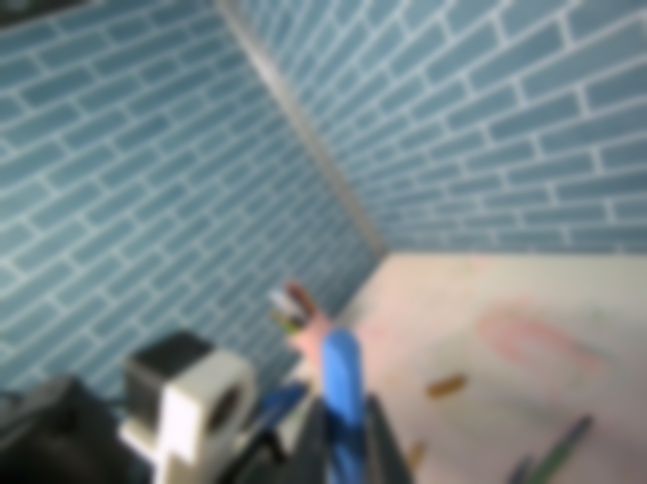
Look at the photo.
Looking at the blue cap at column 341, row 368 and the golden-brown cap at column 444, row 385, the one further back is the golden-brown cap.
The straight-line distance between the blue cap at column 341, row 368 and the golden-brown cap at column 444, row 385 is 40.0cm.
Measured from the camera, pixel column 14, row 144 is 51.9cm away.
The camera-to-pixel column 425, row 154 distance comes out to 55.4cm.
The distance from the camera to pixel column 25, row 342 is 51.2cm.
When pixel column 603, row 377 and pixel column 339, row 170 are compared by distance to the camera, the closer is pixel column 603, row 377.
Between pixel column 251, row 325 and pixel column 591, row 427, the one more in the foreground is pixel column 591, row 427.
